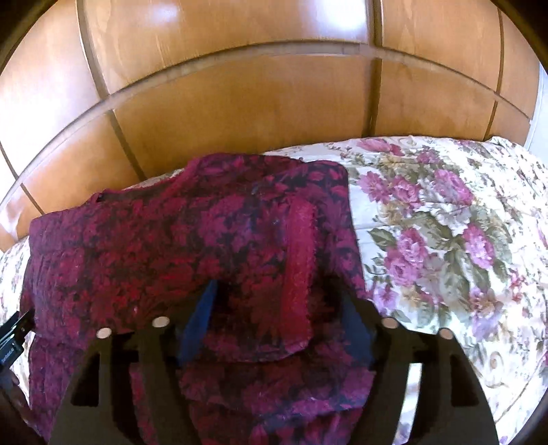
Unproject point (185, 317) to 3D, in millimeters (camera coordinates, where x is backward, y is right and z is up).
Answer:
(-75, -36, -36)

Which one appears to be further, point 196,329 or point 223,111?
point 223,111

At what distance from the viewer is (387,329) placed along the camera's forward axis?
0.214 ft

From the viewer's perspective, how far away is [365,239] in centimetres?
16.8

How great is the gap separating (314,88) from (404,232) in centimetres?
23.0

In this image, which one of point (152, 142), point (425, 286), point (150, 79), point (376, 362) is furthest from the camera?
point (152, 142)

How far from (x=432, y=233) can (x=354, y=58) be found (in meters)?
0.257

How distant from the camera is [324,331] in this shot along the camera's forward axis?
9.6cm

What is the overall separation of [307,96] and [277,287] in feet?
0.903

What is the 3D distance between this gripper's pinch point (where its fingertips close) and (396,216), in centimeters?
13.6

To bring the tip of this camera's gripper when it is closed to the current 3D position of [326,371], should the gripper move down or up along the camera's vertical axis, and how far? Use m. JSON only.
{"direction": "down", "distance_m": 0.035}

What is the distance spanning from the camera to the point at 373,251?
0.525ft

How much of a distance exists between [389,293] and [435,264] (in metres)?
0.059

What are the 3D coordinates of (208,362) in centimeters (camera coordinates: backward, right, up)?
(-8.9, -3.4, -6.9)

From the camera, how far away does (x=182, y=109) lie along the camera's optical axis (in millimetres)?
242

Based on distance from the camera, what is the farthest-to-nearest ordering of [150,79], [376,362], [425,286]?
1. [150,79]
2. [425,286]
3. [376,362]

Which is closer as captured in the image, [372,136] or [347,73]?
[347,73]

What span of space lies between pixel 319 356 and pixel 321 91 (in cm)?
31.4

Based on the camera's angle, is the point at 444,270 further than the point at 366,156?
No

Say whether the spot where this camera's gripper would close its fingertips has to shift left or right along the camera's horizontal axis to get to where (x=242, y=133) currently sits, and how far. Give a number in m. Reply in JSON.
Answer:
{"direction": "left", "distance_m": 0.050}

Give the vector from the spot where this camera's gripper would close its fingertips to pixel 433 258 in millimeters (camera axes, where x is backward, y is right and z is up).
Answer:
(-21, 142, 10)

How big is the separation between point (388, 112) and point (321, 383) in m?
0.381

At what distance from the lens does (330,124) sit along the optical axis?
0.972 feet

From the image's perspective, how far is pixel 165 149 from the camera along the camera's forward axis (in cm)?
28.3

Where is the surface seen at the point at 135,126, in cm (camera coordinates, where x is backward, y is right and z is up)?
(-24.0, -21.1, 15.5)

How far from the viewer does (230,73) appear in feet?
0.718

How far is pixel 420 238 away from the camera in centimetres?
16.3
